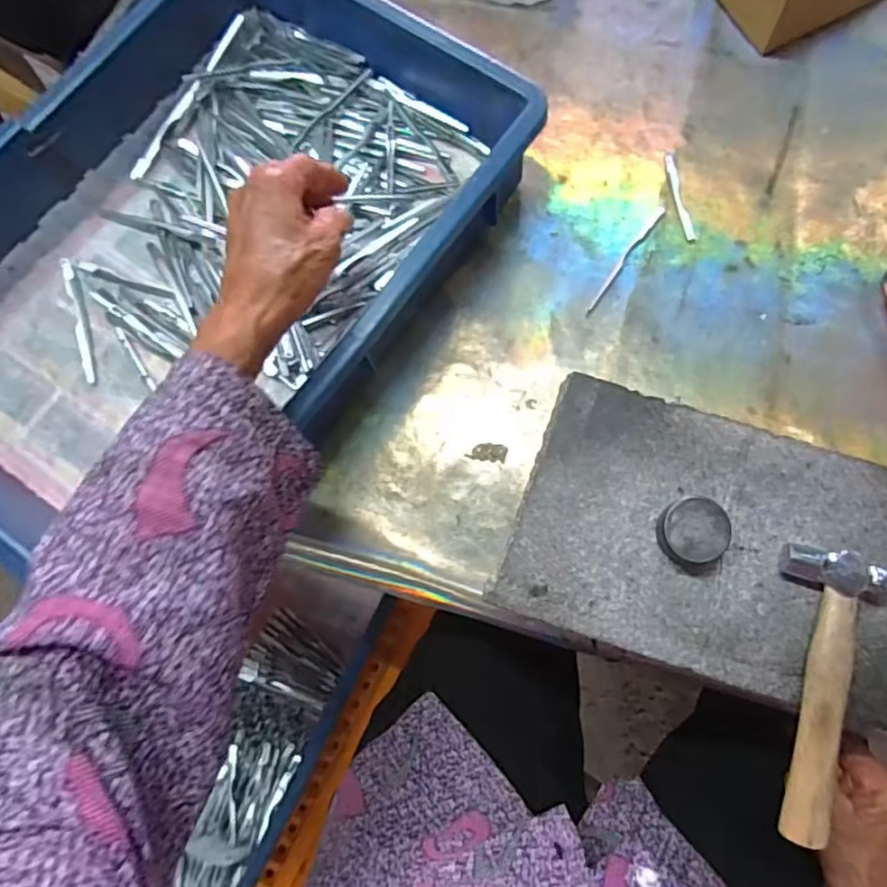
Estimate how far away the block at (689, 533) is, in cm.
34.1
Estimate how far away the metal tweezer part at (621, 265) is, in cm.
45.0
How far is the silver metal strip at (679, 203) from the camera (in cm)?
46.9
